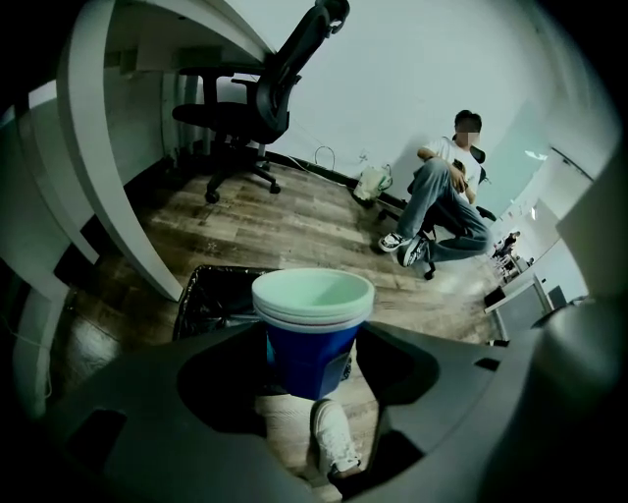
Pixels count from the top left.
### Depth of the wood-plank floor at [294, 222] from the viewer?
around 32.2 inches

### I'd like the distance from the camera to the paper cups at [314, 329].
around 2.3 inches

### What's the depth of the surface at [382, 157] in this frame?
around 47.7 inches

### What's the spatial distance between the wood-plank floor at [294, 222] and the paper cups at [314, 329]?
around 31.1 inches

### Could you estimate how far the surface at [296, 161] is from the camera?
around 49.1 inches

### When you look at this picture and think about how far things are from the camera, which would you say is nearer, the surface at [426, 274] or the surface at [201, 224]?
the surface at [201, 224]

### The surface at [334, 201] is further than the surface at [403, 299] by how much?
around 15.1 inches

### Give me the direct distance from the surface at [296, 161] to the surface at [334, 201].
around 21.8 inches

